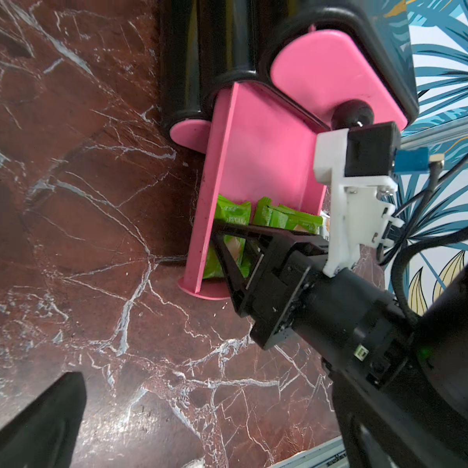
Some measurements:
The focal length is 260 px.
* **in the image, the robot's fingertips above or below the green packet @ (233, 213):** below
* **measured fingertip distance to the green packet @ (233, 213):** 0.160 m
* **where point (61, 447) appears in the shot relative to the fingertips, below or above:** below
